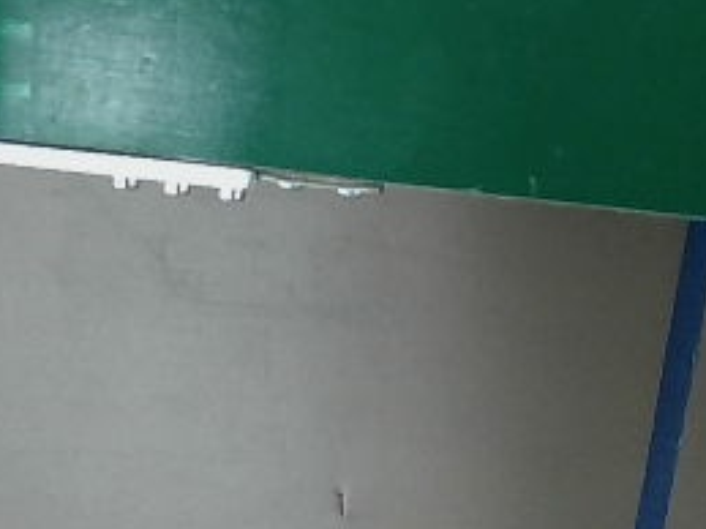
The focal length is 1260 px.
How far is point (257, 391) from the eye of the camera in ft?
1.361

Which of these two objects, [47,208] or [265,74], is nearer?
[265,74]

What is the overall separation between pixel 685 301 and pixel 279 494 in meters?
0.147

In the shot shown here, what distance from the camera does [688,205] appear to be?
0.321 m

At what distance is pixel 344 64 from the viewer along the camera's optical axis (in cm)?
31.9

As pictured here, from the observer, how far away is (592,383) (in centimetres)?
40.9

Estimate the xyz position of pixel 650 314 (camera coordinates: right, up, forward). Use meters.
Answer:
(0.094, -0.016, 0.404)

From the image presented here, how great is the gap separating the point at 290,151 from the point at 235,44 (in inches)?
1.17

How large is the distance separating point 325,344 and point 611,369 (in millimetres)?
92

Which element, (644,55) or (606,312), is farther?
(606,312)

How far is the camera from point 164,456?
421 mm

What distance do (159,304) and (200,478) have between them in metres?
0.062

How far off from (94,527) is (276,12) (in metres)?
0.201

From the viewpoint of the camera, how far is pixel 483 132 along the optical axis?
32.0 cm

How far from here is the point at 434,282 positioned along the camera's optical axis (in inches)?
15.94

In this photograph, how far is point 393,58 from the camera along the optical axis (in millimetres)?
318

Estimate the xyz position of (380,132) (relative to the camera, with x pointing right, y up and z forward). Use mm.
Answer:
(7, 33, 322)

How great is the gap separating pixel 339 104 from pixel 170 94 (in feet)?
0.141

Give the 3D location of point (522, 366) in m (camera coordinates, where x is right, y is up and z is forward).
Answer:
(0.055, -0.033, 0.409)

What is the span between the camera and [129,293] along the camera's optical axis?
410 mm
